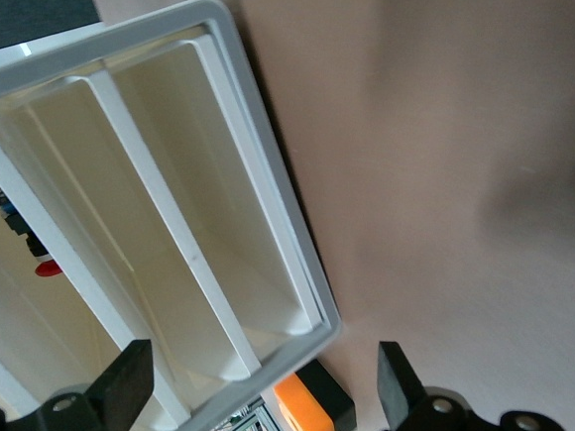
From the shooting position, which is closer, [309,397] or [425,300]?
[425,300]

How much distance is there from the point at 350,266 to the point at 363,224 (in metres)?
0.052

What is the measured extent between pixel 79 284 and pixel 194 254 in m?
0.073

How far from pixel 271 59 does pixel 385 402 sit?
19.8 centimetres

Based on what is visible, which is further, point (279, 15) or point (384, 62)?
point (279, 15)

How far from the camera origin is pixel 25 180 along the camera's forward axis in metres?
0.210

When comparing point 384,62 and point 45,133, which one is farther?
point 45,133

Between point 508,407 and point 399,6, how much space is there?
0.669 feet

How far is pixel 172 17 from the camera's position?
0.221 meters

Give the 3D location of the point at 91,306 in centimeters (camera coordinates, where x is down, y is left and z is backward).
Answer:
(5.8, 12.5, -24.5)

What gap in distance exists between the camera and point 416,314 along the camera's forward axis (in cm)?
23.4

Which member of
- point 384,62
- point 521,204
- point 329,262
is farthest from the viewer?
point 329,262

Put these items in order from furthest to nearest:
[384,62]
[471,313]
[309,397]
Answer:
[309,397] → [471,313] → [384,62]

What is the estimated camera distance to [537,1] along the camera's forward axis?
0.106 metres

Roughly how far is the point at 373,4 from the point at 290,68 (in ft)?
0.255

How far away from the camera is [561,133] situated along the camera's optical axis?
116mm

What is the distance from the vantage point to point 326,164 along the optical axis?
0.790 feet

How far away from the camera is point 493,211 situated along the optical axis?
0.151m

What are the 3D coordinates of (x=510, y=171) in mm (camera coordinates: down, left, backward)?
(-16, -80, -137)

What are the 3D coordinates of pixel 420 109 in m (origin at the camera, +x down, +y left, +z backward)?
(-0.044, -0.055, -0.158)

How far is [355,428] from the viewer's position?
46.1 cm

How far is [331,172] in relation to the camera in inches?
9.48

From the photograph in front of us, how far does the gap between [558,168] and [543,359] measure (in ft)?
0.301
